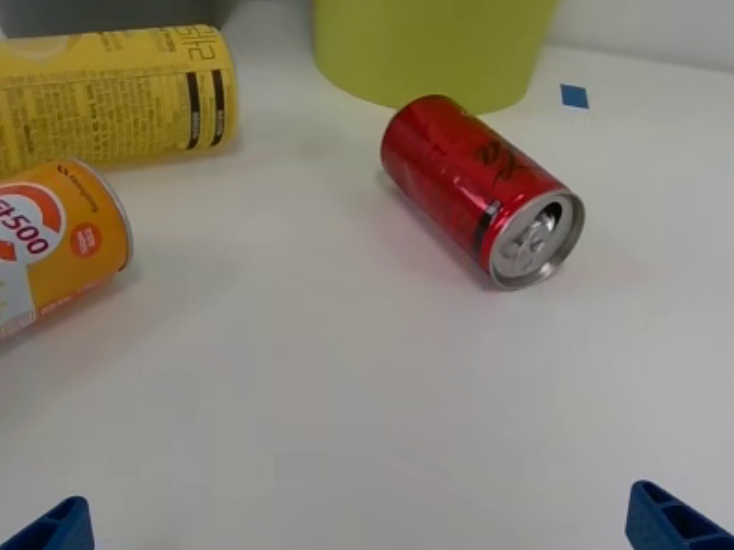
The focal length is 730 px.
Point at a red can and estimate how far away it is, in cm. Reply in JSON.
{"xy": [516, 221], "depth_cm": 31.0}
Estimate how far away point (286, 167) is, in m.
0.405
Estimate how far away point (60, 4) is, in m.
0.461
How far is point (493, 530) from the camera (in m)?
0.240
